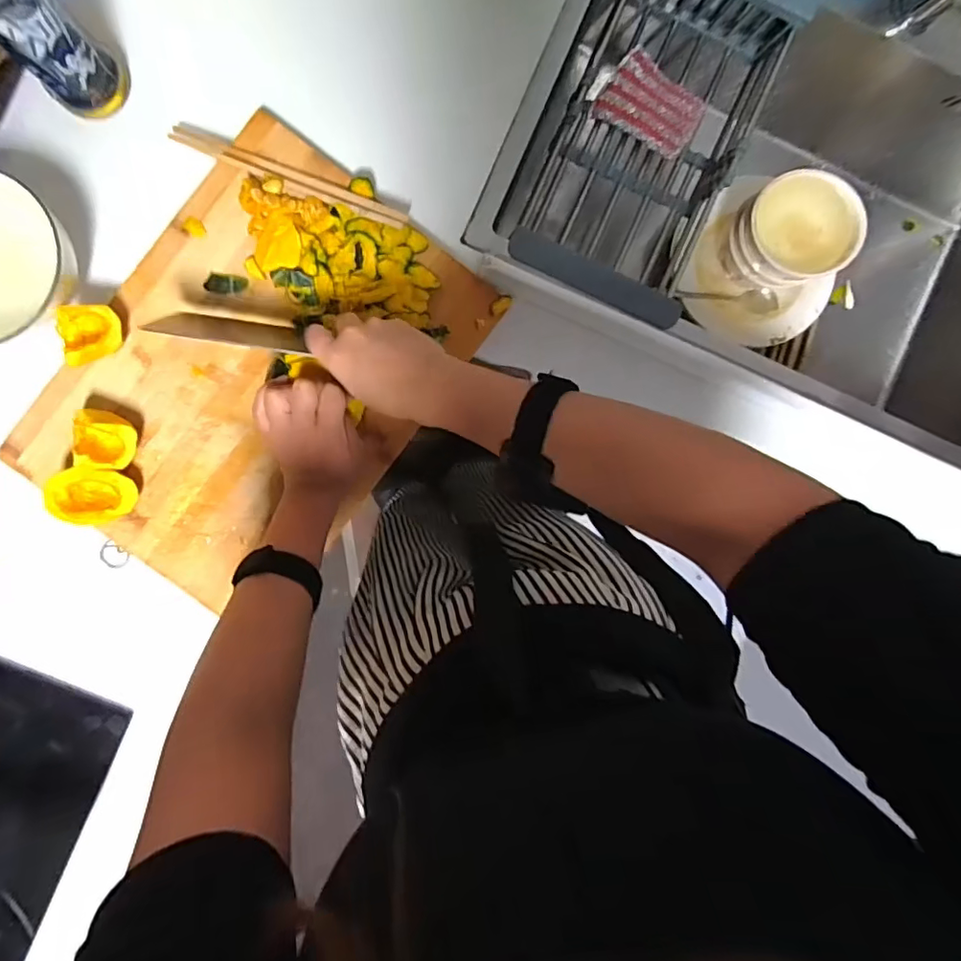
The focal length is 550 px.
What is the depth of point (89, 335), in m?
0.488
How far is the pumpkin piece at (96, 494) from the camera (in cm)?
50.9
